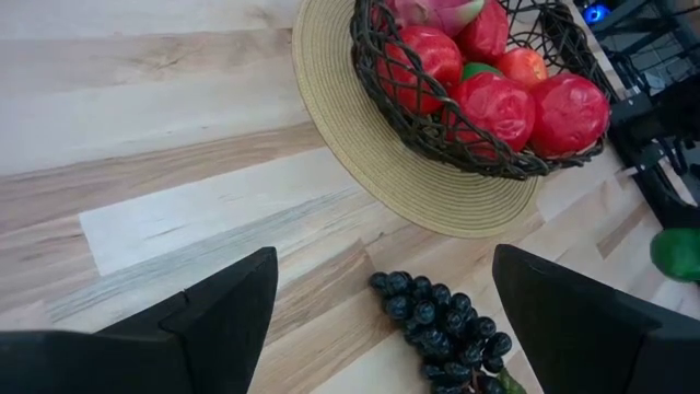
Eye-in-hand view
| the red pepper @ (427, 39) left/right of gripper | right |
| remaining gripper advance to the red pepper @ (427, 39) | 0.25 m |
